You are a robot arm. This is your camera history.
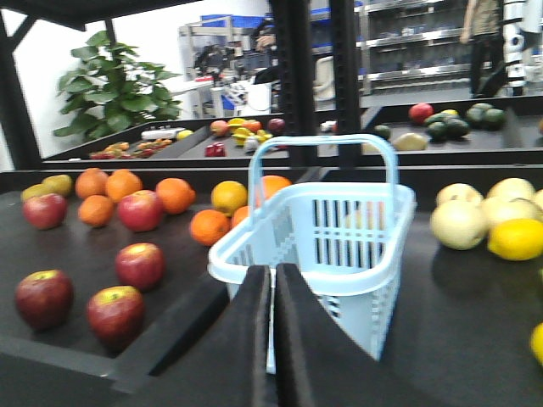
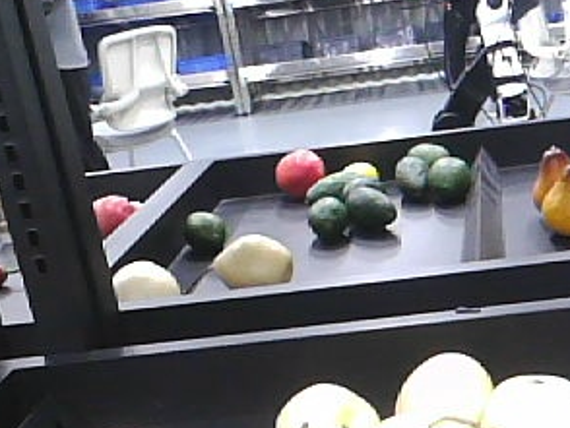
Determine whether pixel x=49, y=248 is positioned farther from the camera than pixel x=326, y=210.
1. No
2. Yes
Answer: 1
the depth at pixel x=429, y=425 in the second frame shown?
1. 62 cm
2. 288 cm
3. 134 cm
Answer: 1
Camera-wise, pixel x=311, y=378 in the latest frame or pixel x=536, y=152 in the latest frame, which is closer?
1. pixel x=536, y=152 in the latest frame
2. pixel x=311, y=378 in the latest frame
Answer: 2
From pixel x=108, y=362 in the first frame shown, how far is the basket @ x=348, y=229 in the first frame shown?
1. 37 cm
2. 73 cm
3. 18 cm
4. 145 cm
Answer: 1
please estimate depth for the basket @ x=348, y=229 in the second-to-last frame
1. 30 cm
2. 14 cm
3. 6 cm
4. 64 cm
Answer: 4
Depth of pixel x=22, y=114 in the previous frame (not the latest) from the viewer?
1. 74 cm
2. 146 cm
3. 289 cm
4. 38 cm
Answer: 2
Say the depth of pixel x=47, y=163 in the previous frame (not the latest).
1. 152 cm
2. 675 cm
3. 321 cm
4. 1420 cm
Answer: 1
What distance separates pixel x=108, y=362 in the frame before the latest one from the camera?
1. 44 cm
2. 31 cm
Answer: 1
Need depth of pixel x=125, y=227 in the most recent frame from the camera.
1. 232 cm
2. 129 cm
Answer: 2
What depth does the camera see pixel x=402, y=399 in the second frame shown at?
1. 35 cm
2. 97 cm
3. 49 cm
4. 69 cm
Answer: 4
